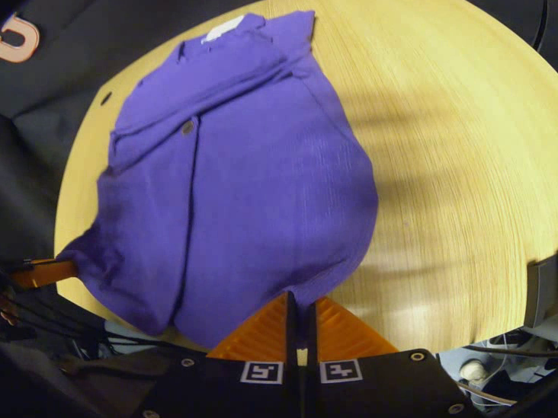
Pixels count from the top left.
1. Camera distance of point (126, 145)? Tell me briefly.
About 12.7 inches from the camera.
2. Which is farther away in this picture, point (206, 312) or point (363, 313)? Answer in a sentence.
Point (206, 312) is deeper.
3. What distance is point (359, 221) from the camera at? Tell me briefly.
Somewhere near 7.5 inches.
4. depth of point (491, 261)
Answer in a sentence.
It's about 5.5 inches away.
